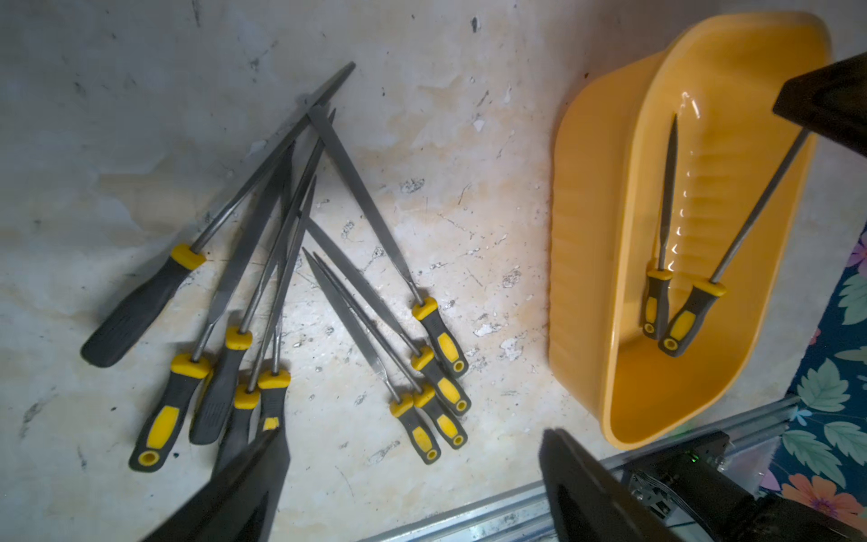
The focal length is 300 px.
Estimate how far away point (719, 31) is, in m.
0.152
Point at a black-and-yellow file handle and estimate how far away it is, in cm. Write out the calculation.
Pixel: (160, 430)
Opposite edges: (139, 471), (192, 362)
Apparent span = sqrt((192 - 139)**2 + (471 - 362)**2) = 121 px
Real span ~ 6.1 cm
Distance from the camera = focal length * real span / apparent span = 300 * 6.1 / 121 = 15.1 cm
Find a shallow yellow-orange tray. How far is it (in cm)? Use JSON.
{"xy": [715, 80], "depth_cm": 21.3}
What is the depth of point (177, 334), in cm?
15.8
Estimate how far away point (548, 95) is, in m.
0.192
